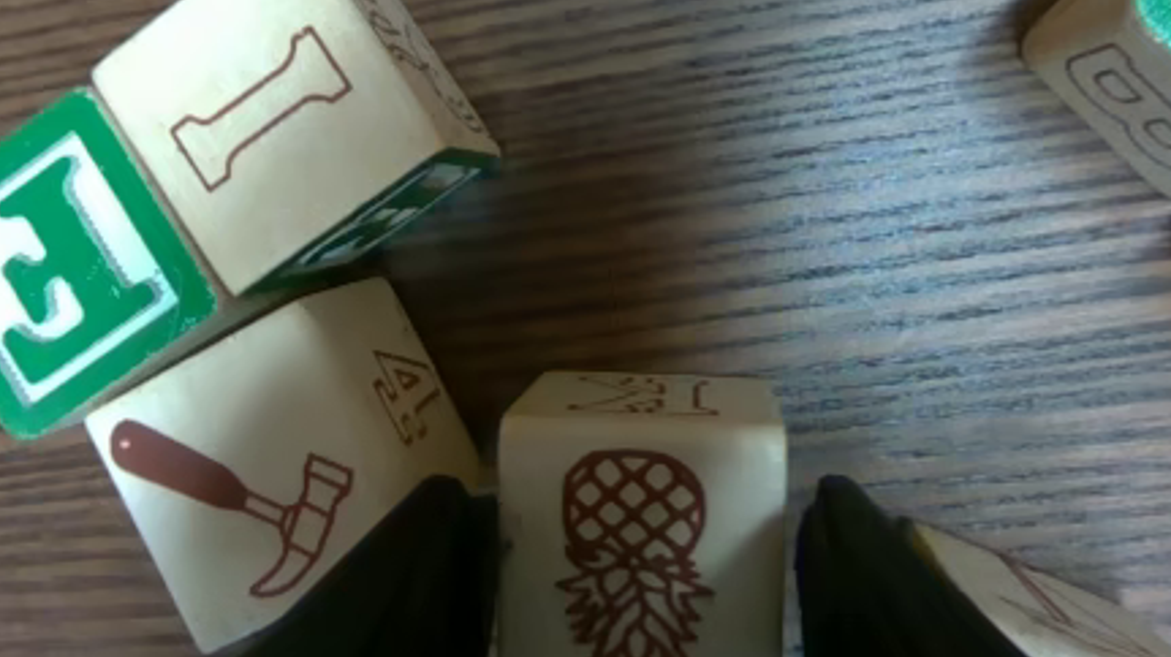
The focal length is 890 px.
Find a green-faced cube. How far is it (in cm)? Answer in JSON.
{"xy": [69, 289], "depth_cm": 9.7}
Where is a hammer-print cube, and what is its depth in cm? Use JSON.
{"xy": [286, 433], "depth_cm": 9.6}
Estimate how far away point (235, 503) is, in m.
0.10
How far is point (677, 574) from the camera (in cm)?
8.5
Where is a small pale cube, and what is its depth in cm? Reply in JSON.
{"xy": [642, 454], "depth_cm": 8.6}
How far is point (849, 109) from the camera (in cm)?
11.9
